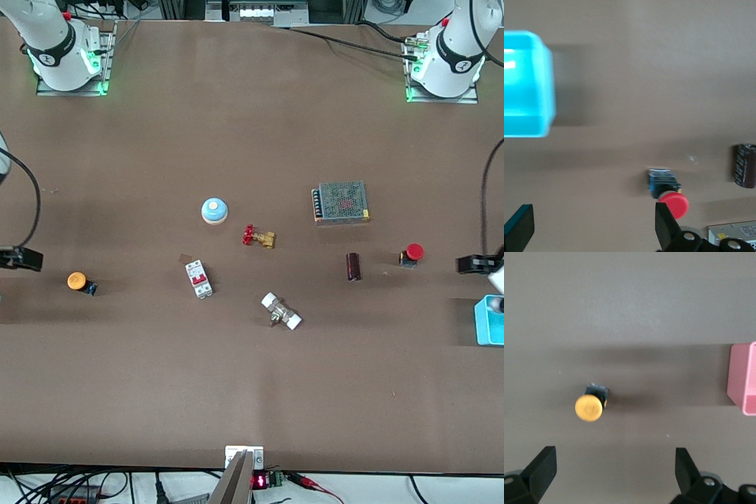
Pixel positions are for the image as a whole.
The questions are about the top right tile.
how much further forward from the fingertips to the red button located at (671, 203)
Roughly 3 inches ahead of the tips.
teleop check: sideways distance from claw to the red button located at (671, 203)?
Approximately 3 inches right.
